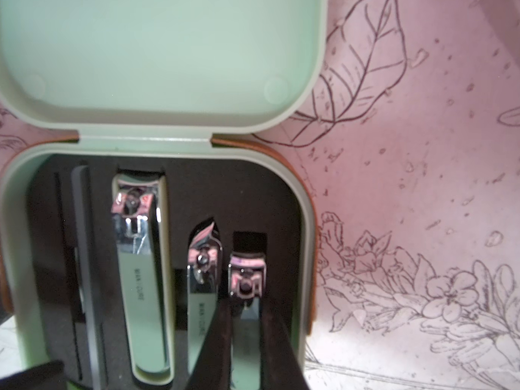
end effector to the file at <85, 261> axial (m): 0.006
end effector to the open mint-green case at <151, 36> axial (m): 0.031
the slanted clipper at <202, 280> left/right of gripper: left
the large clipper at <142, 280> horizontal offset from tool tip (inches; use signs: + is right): -1.5
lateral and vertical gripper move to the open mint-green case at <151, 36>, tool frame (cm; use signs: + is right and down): (-3.2, -8.7)
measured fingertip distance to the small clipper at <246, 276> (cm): 1.7
